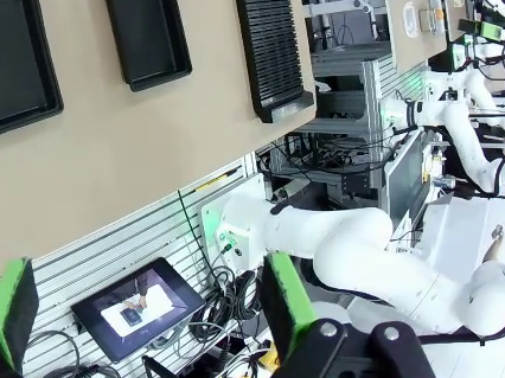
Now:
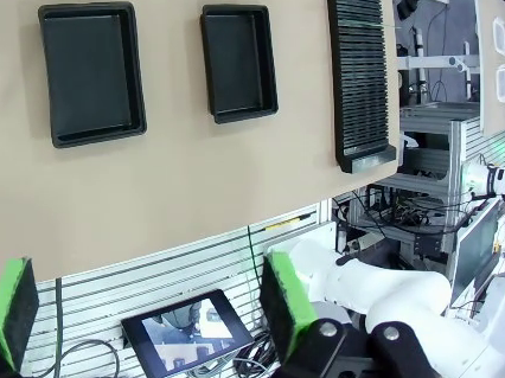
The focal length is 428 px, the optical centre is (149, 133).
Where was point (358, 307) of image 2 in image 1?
[302, 252]
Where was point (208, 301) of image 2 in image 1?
[152, 271]
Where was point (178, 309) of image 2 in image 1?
[125, 285]
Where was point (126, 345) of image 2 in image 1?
[81, 330]
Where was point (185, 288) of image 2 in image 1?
[127, 262]
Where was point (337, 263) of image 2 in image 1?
[272, 213]
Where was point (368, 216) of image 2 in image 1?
[290, 163]
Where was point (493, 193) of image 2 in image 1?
[415, 126]
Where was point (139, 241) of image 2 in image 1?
[74, 223]
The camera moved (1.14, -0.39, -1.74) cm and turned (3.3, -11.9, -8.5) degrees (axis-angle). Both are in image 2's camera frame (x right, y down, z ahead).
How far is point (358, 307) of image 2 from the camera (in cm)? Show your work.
Same point in image 1: (302, 252)
Lens distortion: too large to triangulate
Depth ≈ 79.8 cm
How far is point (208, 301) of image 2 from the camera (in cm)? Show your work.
Same point in image 1: (152, 271)
Lens distortion: too large to triangulate
Depth ≈ 87.6 cm
